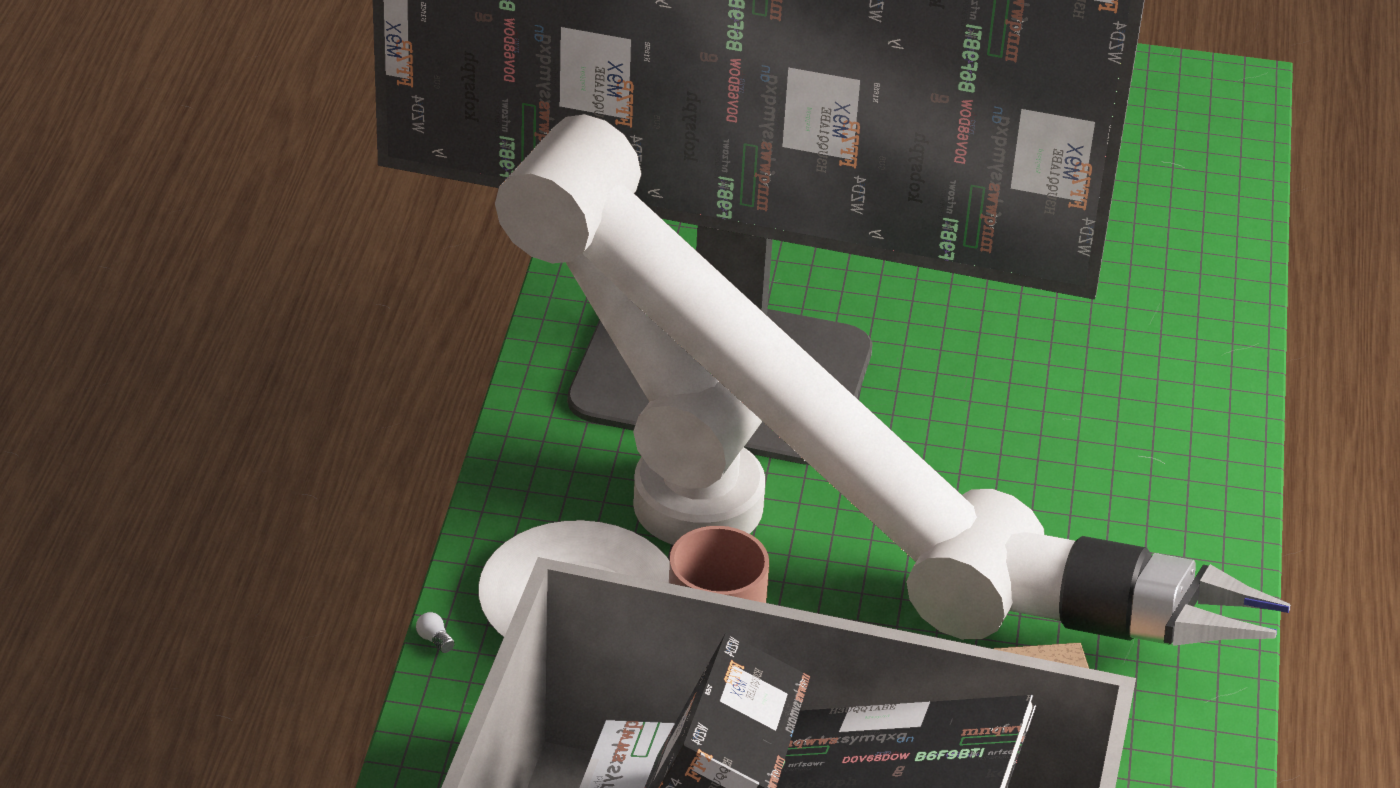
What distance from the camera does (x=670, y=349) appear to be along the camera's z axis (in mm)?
2206

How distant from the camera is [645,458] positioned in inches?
88.64

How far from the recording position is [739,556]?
215.2cm

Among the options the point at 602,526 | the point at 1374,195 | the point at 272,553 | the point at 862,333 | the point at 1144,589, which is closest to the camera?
the point at 1144,589

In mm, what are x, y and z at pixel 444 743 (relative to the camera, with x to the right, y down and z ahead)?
(-178, 243, 2124)

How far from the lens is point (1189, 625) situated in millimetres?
2096

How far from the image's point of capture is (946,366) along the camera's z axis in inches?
96.77

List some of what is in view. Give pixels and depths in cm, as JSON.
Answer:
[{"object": "bulb", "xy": [434, 631], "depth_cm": 218.5}]

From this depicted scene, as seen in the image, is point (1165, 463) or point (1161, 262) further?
point (1161, 262)

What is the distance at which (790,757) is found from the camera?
6.470 ft

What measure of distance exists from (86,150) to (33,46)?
258mm

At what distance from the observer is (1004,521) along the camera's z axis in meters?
2.180

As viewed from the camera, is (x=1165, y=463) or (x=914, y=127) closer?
(x=914, y=127)

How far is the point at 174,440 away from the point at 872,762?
1.807 meters

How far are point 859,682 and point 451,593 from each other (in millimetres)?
367

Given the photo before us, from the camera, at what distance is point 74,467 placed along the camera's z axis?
11.618 ft

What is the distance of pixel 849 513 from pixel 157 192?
1851 mm

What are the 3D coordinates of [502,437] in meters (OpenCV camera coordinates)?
(-0.153, 0.034, 2.370)
